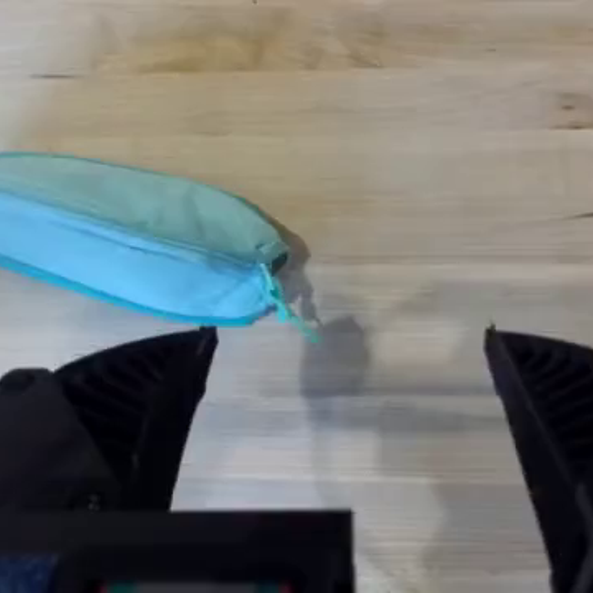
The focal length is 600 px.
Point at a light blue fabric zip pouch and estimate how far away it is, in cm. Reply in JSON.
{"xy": [134, 236], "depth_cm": 32.4}
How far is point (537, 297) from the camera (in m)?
0.40
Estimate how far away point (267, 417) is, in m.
0.41
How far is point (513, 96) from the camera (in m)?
0.41
